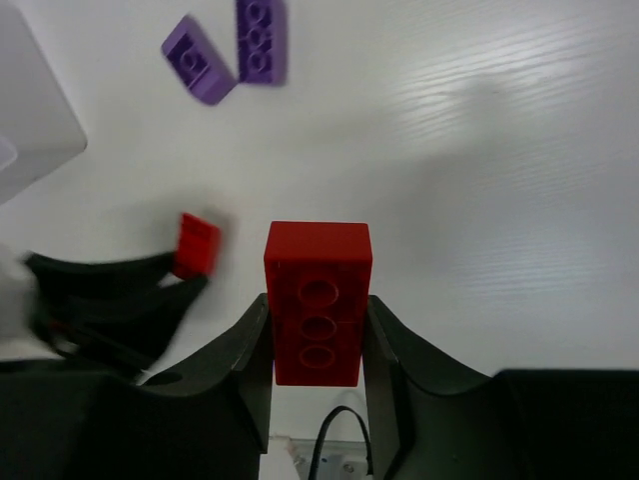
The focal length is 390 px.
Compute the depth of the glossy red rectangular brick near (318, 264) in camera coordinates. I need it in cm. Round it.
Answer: Approximately 12 centimeters.
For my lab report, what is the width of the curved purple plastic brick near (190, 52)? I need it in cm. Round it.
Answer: Approximately 4 centimeters.
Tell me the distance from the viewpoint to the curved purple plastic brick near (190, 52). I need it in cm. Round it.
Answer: Approximately 30 centimeters.
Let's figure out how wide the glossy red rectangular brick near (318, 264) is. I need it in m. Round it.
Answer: Approximately 0.03 meters.
